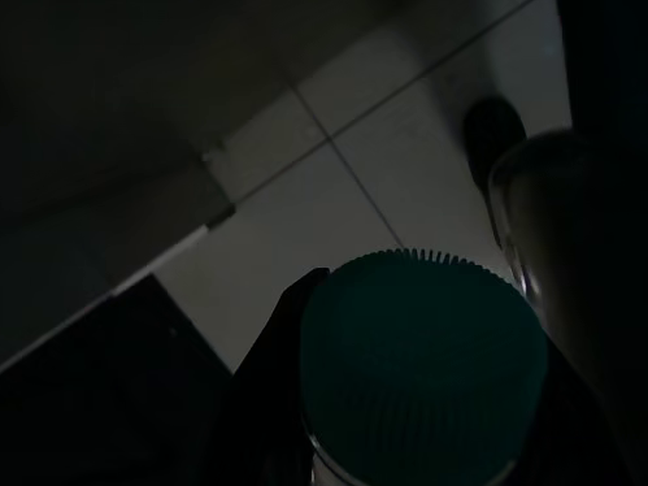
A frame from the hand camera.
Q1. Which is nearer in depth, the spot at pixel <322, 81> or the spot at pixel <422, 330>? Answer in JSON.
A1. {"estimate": "spot at pixel <422, 330>"}

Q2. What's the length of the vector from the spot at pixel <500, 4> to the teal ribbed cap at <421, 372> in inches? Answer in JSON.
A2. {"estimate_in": 22.9}

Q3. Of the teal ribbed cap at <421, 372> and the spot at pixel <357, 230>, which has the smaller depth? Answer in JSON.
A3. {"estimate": "teal ribbed cap at <421, 372>"}

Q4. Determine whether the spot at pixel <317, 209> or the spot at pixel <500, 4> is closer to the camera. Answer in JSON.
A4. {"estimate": "spot at pixel <500, 4>"}

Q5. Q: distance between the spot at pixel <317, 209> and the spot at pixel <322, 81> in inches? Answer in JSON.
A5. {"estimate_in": 6.1}

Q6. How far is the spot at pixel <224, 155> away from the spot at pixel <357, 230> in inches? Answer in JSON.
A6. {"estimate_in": 7.4}

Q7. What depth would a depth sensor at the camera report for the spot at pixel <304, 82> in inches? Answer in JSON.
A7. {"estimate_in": 23.8}

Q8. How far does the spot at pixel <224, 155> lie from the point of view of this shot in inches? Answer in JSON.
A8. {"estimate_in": 25.5}

